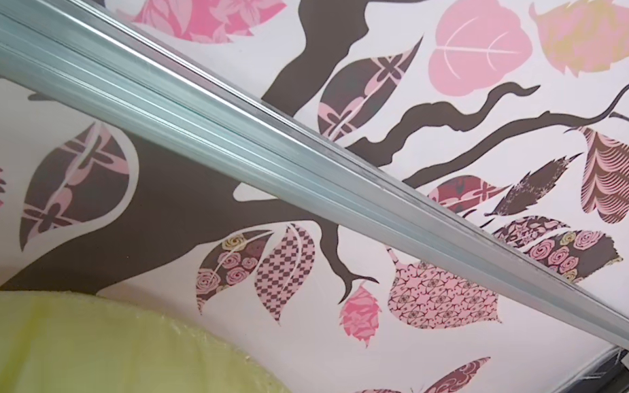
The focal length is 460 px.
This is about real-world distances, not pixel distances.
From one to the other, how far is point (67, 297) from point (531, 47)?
282 mm

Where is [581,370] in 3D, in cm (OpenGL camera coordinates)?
(38.6, -23.4, -57.8)

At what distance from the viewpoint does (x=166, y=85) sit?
0.208 m

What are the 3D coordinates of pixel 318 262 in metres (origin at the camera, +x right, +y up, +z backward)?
(0.006, -0.046, -0.336)

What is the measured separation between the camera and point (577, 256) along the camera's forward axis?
40.6cm

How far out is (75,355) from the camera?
0.265 meters

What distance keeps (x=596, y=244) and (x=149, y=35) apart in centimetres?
40.1

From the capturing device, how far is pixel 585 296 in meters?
0.381

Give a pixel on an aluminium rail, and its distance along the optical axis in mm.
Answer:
(243,130), 221 mm

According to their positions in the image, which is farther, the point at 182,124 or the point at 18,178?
the point at 18,178

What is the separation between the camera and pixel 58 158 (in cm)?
25.4

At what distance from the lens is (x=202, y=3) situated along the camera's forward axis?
223mm

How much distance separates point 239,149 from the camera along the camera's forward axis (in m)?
0.221

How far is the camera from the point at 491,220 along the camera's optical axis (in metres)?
0.347

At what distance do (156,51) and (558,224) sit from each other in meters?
0.328

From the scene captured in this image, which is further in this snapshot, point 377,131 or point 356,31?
point 377,131

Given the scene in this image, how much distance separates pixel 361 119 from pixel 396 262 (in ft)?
0.420

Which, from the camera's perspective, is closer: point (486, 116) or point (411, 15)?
point (411, 15)
